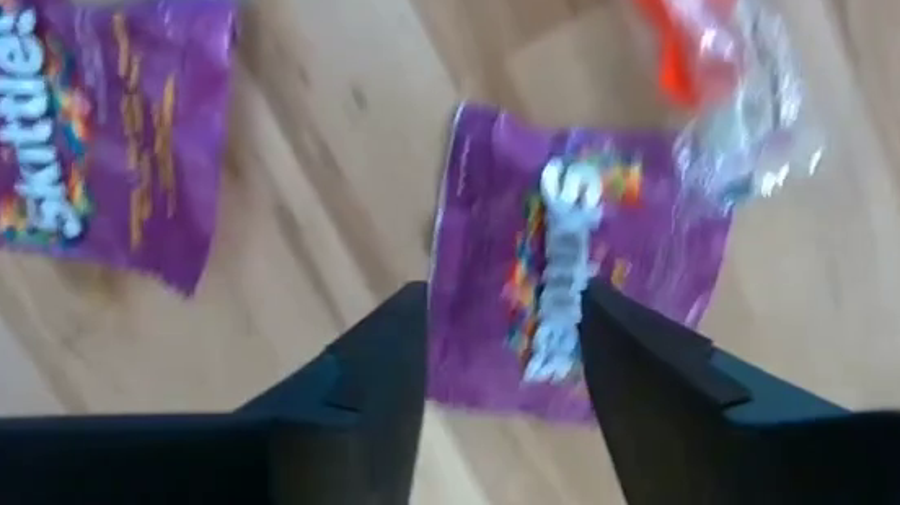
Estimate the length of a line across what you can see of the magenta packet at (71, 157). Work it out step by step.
Real size ≈ 6.6 cm
Opposite edges: (58, 257), (92, 6)
Size in the image = √((92 - 58)² + (257 - 6)²) = 253 px
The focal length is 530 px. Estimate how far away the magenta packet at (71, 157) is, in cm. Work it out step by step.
Depth = focal length · real size / size in the image = 530 · 6.6 / 253 = 13.8 cm
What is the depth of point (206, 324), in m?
0.144
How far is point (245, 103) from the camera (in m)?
0.135
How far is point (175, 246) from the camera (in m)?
0.133
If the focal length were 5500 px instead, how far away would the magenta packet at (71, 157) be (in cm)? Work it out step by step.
Depth = focal length · real size / size in the image = 5500 · 6.6 / 253 = 143.5 cm
